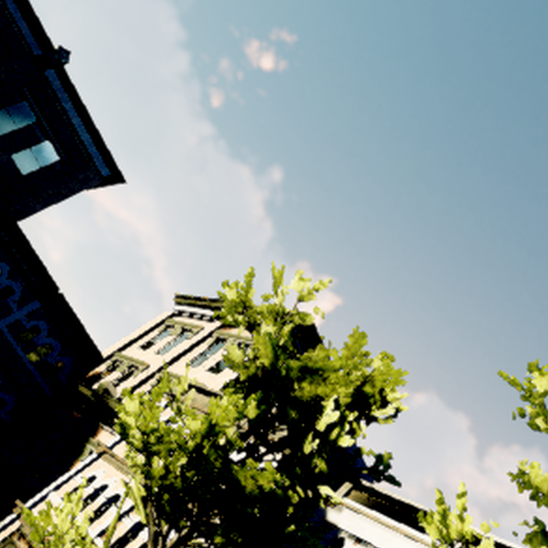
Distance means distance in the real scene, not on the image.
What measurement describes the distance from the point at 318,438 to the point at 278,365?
1598 mm

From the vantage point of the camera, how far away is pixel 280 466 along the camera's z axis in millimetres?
11307

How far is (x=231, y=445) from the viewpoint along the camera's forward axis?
10.4 metres

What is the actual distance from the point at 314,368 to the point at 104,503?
32.4ft

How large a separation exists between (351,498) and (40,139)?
21.6 m

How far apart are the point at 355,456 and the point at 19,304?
19982 millimetres

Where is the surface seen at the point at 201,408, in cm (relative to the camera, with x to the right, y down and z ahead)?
(-224, 455, 2018)

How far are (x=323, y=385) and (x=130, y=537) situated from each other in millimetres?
8196

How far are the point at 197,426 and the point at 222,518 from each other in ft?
6.27

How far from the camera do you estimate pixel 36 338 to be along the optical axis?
2843cm

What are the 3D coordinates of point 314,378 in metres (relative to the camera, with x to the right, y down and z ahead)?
(0.85, 2.07, 11.51)

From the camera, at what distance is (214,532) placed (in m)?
10.8

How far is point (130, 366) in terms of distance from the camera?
93.2 feet

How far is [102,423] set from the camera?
24.7 metres

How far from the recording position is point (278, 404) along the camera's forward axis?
1162 cm

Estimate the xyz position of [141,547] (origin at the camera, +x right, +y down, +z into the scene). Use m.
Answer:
(-3.23, 6.98, 15.36)

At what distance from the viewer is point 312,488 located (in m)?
11.2

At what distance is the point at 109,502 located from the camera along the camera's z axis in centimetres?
1801
